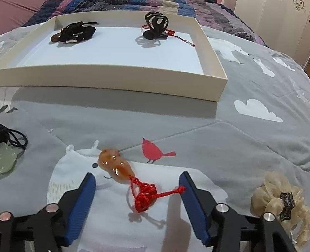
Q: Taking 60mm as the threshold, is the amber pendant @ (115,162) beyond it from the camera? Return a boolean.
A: true
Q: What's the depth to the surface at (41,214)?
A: about 60mm
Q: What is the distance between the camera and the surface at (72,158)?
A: about 132mm
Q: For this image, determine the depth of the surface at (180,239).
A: about 102mm
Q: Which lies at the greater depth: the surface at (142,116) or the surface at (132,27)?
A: the surface at (132,27)
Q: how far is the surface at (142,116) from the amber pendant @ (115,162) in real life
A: about 56mm
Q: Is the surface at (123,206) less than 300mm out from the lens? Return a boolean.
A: true
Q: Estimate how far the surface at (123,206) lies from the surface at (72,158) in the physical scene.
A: about 60mm
